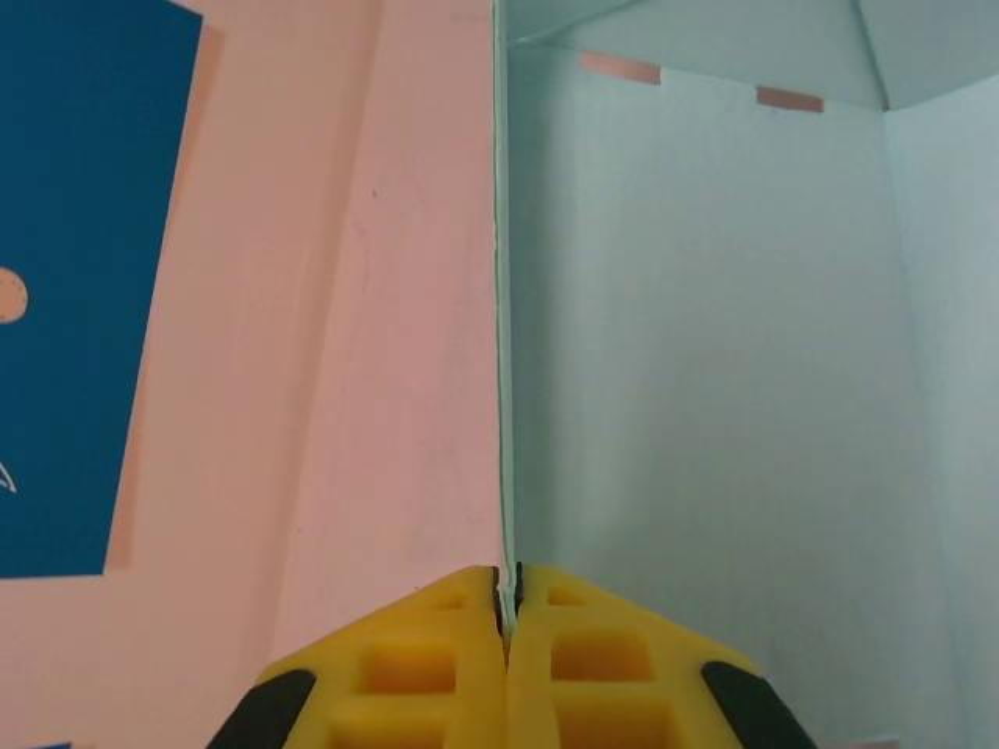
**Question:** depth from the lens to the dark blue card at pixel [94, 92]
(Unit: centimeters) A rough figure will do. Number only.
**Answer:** 41

